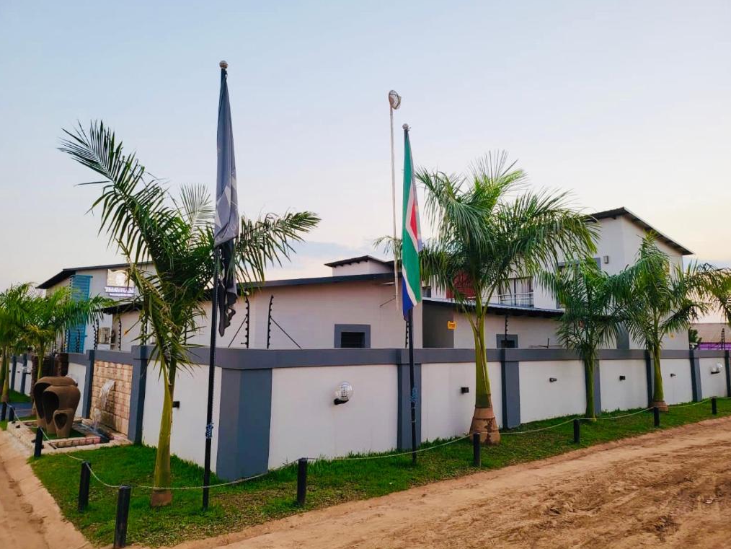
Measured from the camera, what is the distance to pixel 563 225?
33.9 ft

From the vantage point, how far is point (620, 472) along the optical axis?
891 centimetres

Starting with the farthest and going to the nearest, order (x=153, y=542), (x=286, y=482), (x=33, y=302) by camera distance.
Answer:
(x=33, y=302)
(x=286, y=482)
(x=153, y=542)

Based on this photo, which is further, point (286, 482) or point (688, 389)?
point (688, 389)

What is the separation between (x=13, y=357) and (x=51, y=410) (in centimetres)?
2043

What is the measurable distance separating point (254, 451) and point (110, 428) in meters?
7.41

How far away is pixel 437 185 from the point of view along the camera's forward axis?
10593 millimetres

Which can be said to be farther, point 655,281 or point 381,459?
point 655,281

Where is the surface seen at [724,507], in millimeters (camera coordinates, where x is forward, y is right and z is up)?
(6938, 5217, -3380)

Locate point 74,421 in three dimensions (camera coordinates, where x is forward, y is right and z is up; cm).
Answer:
(1428, -867, -439)

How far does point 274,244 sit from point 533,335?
13.6 metres

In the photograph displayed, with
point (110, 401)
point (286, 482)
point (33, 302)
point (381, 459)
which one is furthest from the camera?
point (33, 302)

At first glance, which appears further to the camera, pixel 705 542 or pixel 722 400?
pixel 722 400

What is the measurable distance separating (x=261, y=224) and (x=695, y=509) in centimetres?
766

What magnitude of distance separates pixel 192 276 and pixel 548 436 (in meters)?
9.53

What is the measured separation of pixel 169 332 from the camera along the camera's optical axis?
652 cm

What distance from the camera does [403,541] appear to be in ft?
19.1

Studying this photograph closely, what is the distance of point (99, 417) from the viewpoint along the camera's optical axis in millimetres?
13587

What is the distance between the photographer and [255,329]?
43.7 feet

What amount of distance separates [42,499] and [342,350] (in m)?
5.47

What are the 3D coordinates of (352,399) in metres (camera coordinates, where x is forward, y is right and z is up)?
(9.54, -0.25, -2.49)

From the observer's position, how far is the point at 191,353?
937 cm

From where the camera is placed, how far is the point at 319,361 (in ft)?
29.7
